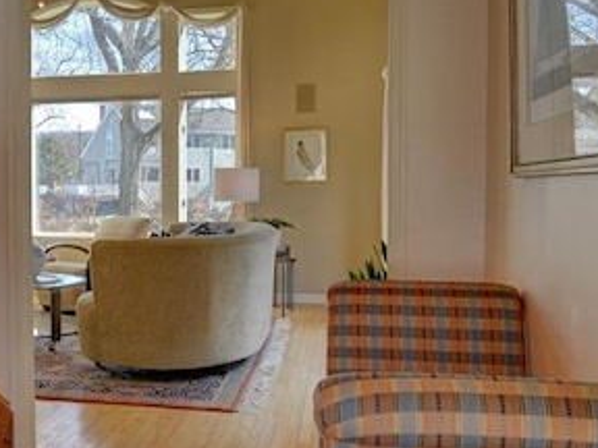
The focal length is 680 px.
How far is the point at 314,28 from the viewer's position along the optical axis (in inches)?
258

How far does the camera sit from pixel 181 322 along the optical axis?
12.9 ft

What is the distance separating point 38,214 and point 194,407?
410 cm

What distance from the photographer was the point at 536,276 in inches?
81.7

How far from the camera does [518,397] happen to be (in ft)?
3.90

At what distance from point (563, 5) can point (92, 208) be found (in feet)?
19.3

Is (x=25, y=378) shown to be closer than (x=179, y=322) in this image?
Yes

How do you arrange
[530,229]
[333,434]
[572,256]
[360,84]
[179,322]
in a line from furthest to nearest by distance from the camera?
[360,84]
[179,322]
[530,229]
[572,256]
[333,434]

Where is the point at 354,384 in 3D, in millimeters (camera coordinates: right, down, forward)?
(83, 267, 1191)

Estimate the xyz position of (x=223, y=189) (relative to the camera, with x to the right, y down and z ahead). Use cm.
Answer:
(-68, -30, 601)

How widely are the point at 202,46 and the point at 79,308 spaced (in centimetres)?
352

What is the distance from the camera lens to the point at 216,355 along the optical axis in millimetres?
4142

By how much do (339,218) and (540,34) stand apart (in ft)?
15.7

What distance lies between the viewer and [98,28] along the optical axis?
22.1 ft

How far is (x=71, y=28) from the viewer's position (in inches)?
266

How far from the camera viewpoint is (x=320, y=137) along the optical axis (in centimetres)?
662

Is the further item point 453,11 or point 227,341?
point 227,341

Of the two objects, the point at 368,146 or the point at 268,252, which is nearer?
the point at 268,252

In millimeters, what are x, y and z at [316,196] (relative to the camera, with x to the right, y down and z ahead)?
(132, -272, 6672)

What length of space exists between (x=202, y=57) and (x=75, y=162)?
173cm

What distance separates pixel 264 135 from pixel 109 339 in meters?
3.24

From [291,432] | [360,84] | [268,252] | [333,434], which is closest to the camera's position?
[333,434]

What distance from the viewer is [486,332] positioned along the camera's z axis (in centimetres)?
221
